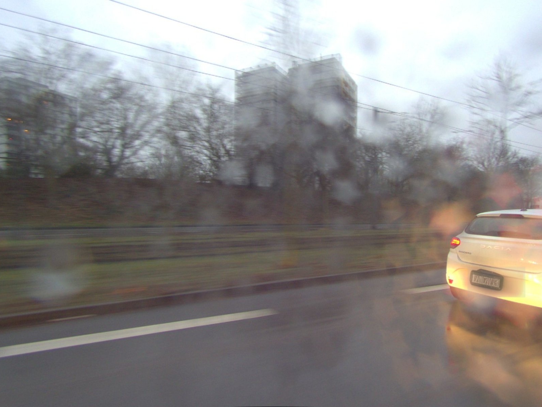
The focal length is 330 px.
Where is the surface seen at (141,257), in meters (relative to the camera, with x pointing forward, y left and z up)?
(8.23, 3.17, -1.27)

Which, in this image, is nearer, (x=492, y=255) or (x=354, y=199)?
(x=492, y=255)

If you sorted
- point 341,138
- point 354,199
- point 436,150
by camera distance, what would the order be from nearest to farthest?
point 436,150
point 341,138
point 354,199

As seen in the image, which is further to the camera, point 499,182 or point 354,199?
point 354,199

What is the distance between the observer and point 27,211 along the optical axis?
21.8 metres

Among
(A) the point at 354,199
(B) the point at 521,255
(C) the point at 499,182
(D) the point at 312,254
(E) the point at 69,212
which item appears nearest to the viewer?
(B) the point at 521,255

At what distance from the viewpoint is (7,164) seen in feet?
94.3

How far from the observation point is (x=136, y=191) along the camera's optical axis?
28.8 m

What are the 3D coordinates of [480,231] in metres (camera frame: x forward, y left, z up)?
(4.28, -2.71, -0.35)

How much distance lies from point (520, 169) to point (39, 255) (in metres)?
45.0

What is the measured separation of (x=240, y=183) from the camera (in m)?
37.3

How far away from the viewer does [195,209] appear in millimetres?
28378

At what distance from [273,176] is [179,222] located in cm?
1675

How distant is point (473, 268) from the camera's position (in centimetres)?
425

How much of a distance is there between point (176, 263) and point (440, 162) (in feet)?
86.0

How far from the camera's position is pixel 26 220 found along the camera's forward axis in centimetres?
2083

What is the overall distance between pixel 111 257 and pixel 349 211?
109ft

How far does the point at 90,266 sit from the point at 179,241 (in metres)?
4.85

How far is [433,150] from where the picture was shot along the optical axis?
85.1ft

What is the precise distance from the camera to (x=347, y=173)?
46.1 meters

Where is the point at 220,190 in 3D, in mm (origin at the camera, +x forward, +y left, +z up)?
(30209, 4592, 1163)

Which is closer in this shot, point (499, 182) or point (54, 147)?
point (499, 182)

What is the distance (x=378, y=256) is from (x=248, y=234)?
8.13 metres
